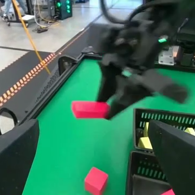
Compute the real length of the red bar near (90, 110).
6 centimeters
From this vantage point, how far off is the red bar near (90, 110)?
28 centimeters
